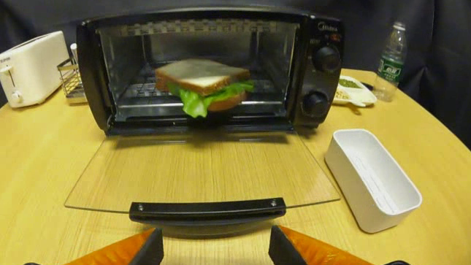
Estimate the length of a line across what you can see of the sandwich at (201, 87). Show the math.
Physical span ≈ 13.3 cm
Edge pixels: (156, 87), (253, 87)
Span in pixels = 253 - 156 = 97 px
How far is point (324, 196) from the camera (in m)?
0.229
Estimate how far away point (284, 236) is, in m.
0.123
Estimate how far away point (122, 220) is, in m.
0.205
